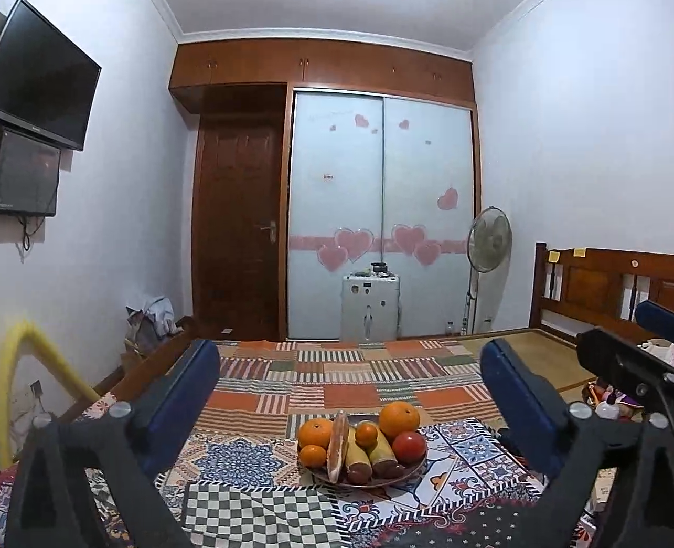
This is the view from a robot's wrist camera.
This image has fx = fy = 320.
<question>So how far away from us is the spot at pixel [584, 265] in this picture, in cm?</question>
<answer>around 126.4 cm</answer>
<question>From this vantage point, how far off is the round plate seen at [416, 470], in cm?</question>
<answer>around 37.5 cm</answer>
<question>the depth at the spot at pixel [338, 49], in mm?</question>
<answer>around 2120 mm</answer>
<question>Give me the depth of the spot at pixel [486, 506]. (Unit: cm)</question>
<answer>around 30.3 cm</answer>
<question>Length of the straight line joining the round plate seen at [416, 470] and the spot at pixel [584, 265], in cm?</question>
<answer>around 146.0 cm</answer>
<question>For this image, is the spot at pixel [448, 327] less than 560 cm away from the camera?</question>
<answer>yes</answer>
